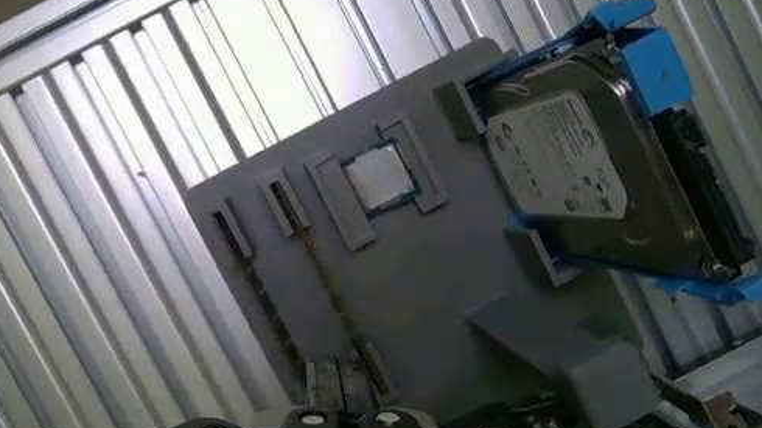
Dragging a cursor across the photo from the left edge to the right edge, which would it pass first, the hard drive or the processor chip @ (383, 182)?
The processor chip.
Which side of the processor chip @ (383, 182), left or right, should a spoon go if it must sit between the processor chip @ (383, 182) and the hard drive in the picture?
Right.
